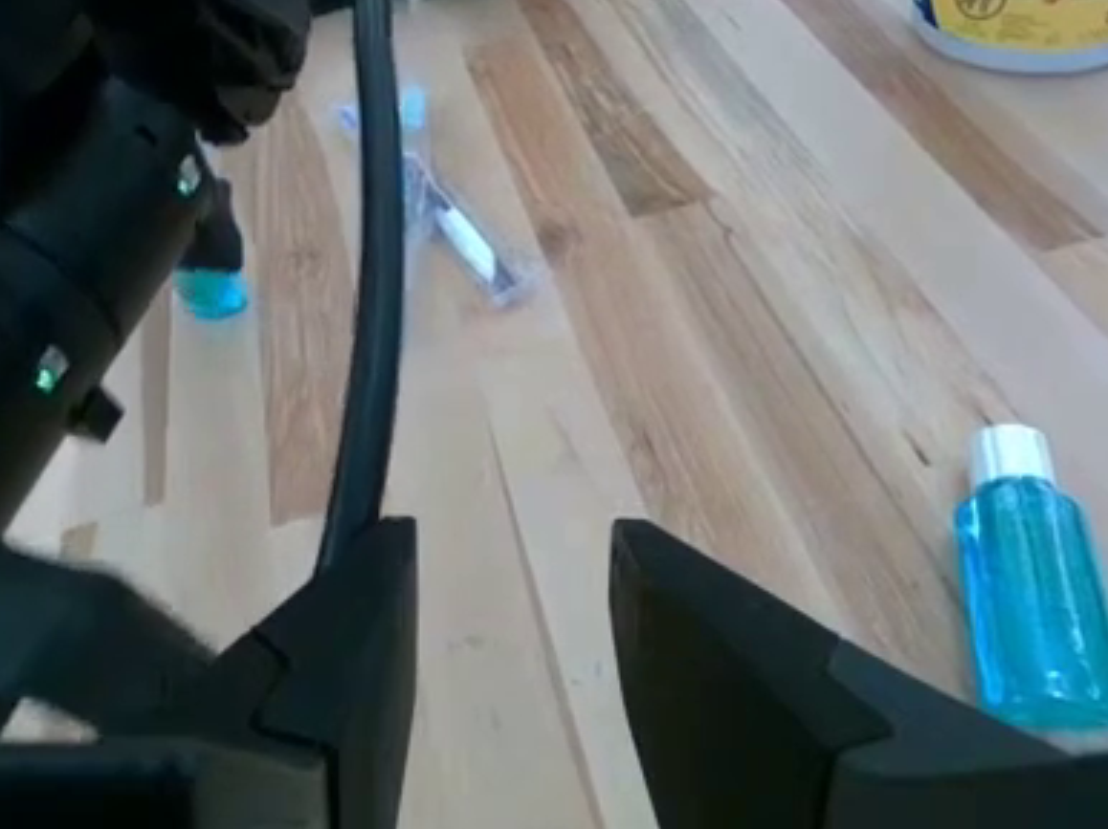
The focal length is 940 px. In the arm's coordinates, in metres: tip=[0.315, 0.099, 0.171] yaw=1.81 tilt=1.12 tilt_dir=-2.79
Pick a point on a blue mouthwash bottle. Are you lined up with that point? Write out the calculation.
Blue mouthwash bottle: at (1040, 618)
Going straight down, the gripper lands: below the image
Offset right in the image ~ 0.122 m
Offset up in the image ~ 0.067 m
Image right, in the arm's axes = (cos(yaw), sin(yaw)) = (cos(1.81), sin(1.81)) = (-0.237, 0.972)
Image up, in the arm's axes = (-sin(yaw), cos(yaw)) = (-0.972, -0.237)
Move = offset right * image right + offset up * image up = 0.122 * (-0.237, 0.972) + 0.067 * (-0.972, -0.237) = (-0.094, 0.103) m
Target = tip + move = (0.315, 0.099) + (-0.094, 0.103) = (0.221, 0.202) m
Distance to move = sqrt((-0.094)**2 + 0.103**2) = 0.139 m
Lined up (within 0.02 m)? 0.139 >= 0.02, so no
